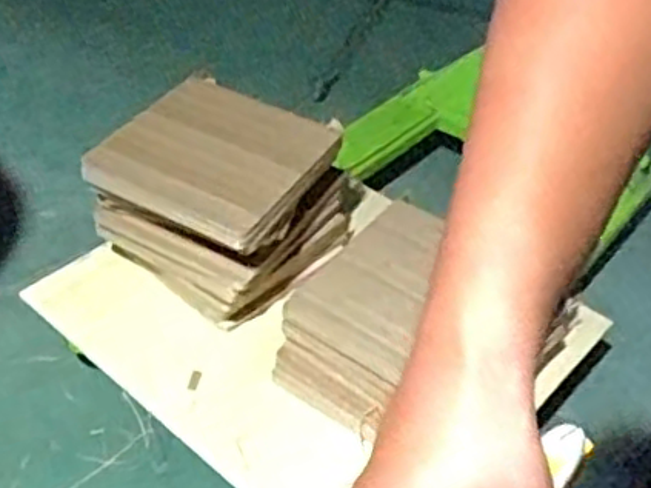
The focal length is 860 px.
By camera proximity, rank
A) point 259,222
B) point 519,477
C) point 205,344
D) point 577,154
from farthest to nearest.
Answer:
point 205,344
point 259,222
point 577,154
point 519,477

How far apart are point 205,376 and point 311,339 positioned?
0.226 metres

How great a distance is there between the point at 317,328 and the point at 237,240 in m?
0.202

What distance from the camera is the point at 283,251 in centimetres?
169.1

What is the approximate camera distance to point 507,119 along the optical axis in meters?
0.382

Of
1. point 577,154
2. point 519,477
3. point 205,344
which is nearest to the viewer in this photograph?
point 519,477

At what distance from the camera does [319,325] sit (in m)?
1.486

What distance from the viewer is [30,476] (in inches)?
61.12

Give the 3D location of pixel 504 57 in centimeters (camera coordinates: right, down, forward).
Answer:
(7.9, -8.4, 39.3)

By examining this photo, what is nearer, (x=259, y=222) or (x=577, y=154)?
(x=577, y=154)

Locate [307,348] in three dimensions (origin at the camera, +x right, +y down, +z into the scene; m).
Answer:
(-0.035, 0.184, 1.541)

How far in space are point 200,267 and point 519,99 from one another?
1.217 meters

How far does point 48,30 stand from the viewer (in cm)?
259.5

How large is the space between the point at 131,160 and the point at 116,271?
0.351 m

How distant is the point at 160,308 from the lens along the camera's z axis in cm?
171.0

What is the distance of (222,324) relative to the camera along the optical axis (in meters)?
1.679

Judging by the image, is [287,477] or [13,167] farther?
[13,167]

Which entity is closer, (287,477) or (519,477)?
(519,477)

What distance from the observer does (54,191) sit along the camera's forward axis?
2.139 meters

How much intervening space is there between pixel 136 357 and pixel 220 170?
1.294ft

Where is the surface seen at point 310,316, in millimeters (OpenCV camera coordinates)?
(-29, 125, 1508)

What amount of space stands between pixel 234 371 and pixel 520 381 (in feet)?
4.323

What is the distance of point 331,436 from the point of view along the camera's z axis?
5.036 feet
